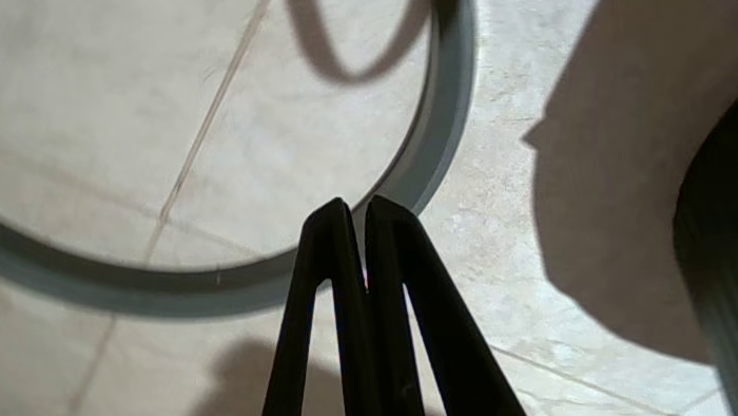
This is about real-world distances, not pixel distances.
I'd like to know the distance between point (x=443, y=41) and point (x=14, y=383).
Around 34.8 cm.
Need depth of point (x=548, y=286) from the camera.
Around 35.5 cm.
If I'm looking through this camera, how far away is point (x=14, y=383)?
Around 41.8 cm.
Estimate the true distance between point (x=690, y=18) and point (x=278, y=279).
Around 20.5 cm.
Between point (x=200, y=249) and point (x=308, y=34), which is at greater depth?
Point (x=200, y=249).
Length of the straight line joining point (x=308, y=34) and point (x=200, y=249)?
Around 12.8 cm.
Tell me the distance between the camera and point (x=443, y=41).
Around 26.7 cm.
